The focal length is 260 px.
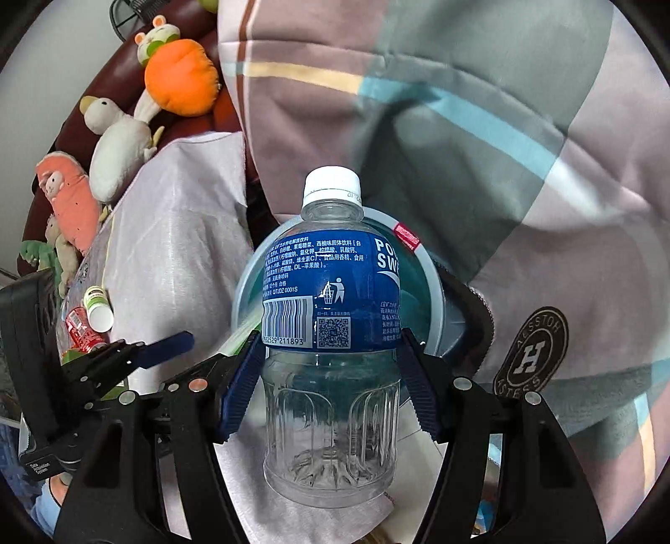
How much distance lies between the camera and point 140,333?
25.6cm

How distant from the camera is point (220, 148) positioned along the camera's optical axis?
0.442m

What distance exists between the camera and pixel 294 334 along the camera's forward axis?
9.3 cm

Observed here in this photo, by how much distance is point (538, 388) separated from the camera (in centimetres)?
10.7

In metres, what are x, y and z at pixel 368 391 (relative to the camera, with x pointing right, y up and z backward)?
(0.014, -0.047, -0.091)

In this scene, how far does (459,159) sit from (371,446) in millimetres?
148

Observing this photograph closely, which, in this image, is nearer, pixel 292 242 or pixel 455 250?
pixel 292 242

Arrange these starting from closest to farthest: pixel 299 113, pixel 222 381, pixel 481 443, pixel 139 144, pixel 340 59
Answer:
1. pixel 481 443
2. pixel 222 381
3. pixel 340 59
4. pixel 299 113
5. pixel 139 144

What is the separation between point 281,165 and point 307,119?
71mm

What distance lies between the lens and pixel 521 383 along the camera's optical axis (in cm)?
12.7

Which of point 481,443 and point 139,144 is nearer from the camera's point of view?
point 481,443

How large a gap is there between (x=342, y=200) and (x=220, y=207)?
1.065 feet

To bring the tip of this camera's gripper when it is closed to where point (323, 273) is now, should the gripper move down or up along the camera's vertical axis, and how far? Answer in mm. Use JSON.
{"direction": "up", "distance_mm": 35}

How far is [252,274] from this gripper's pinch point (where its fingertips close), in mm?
200

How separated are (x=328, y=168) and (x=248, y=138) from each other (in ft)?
0.568

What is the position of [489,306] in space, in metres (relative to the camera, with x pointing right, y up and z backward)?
(0.171, -0.040, -0.240)

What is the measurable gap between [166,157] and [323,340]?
0.504 meters

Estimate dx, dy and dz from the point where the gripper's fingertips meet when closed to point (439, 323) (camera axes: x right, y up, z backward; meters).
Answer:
(0.086, -0.007, -0.063)

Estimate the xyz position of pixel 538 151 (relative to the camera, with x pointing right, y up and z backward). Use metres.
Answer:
(0.099, 0.057, -0.084)

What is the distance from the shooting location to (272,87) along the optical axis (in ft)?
0.645

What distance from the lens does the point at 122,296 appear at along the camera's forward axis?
30.3 centimetres

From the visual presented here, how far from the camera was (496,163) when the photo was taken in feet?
0.339

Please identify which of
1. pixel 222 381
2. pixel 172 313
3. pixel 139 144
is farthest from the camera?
pixel 139 144

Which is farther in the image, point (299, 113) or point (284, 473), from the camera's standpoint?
point (299, 113)

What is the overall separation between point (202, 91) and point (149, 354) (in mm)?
773

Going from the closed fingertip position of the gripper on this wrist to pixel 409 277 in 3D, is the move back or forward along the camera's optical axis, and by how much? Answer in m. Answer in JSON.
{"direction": "forward", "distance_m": 0.113}

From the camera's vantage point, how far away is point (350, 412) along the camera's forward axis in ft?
0.290
